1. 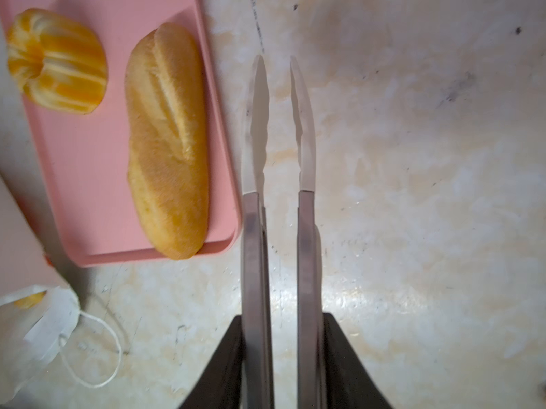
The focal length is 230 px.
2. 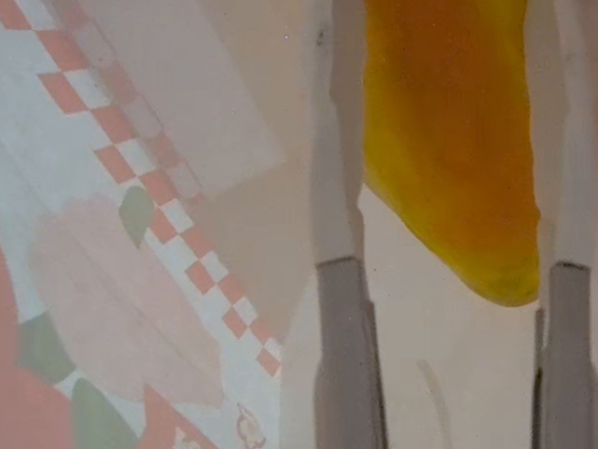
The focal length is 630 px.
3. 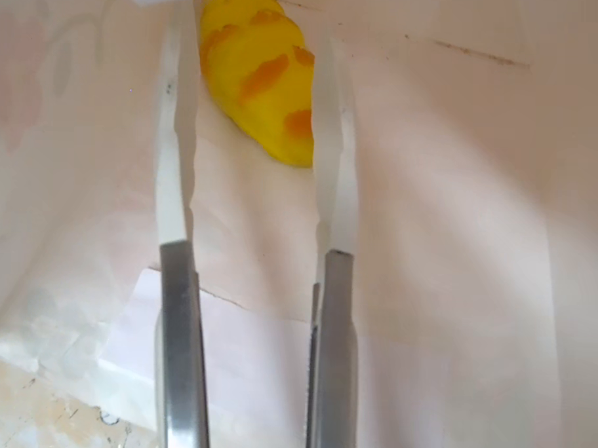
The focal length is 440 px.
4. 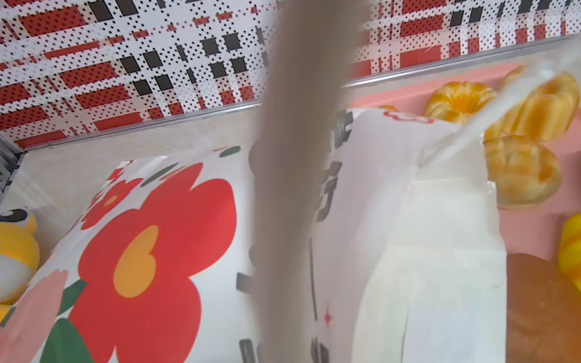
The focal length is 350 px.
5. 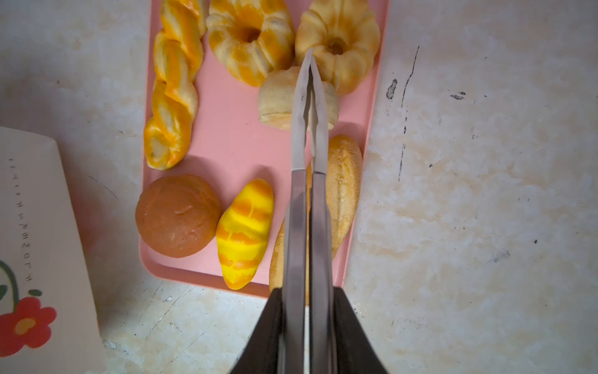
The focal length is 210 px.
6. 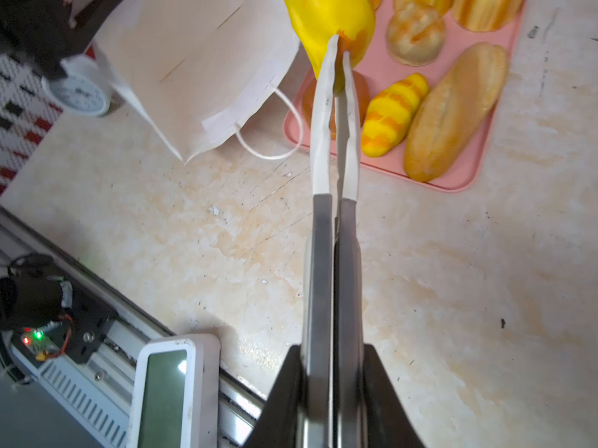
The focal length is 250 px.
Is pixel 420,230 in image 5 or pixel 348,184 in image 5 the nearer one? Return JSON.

{"value": "pixel 348,184 in image 5"}

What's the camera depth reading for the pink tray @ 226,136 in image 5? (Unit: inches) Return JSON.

{"value_in": 10.1}

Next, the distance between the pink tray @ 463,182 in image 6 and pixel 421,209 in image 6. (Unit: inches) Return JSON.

{"value_in": 2.3}

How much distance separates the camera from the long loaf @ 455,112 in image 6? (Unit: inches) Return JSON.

{"value_in": 10.2}

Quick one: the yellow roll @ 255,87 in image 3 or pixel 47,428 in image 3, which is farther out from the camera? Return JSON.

{"value": "yellow roll @ 255,87 in image 3"}

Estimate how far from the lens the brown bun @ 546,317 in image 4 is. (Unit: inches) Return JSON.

{"value_in": 8.7}

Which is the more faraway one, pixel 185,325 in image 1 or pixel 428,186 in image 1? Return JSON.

{"value": "pixel 185,325 in image 1"}

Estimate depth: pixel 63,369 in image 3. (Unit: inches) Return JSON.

{"value_in": 6.9}

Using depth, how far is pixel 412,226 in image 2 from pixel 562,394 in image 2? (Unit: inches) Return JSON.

{"value_in": 3.1}

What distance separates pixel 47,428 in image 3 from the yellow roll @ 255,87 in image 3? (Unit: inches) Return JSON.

{"value_in": 6.8}

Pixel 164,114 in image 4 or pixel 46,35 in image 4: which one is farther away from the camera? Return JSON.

{"value": "pixel 164,114 in image 4"}

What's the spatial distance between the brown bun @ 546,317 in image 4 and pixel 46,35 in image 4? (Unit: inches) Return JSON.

{"value_in": 23.4}

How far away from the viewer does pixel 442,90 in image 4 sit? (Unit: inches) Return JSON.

{"value_in": 15.6}

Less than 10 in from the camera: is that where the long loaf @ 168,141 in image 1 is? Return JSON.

{"value": true}

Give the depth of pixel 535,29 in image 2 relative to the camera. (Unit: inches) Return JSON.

{"value_in": 5.1}

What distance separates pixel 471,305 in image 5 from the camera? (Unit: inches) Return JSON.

{"value_in": 10.4}

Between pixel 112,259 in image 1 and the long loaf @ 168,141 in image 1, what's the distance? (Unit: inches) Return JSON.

{"value_in": 7.5}

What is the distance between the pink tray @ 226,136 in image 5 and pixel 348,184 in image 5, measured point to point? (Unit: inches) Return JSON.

{"value_in": 6.2}

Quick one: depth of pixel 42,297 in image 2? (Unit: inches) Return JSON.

{"value_in": 8.8}

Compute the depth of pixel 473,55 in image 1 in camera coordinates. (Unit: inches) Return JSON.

{"value_in": 5.9}

